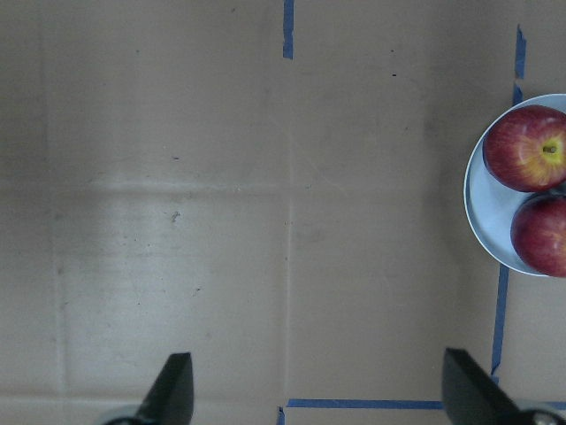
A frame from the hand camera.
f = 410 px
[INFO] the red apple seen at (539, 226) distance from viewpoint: 14.8 in
